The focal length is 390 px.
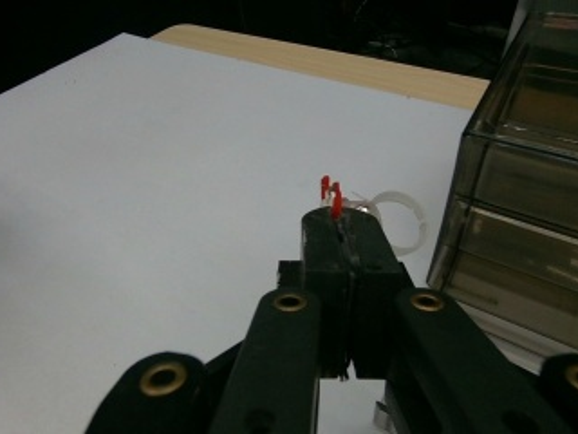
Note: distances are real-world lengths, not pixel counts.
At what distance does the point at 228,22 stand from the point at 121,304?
134.2 centimetres

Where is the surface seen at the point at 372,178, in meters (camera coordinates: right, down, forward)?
(0.061, -0.028, 0.283)

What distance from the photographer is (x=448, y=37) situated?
1.586 m

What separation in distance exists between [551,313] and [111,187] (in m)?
0.305

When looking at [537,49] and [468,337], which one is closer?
[468,337]

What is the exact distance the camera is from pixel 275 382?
0.170ft

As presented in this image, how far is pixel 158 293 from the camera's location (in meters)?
0.236

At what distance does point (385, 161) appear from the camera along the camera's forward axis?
293mm

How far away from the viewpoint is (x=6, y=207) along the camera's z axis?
1.011 feet

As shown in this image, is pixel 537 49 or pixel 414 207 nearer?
pixel 537 49

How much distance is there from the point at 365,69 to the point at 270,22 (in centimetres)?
122.3

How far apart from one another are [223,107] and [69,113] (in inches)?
6.27

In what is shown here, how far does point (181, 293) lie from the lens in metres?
0.234

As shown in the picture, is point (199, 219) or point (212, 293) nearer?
point (212, 293)

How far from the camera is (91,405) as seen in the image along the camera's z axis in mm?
195

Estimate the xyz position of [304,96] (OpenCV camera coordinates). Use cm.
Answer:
(1.5, -11.3, 36.9)

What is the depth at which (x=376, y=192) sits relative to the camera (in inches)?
10.74
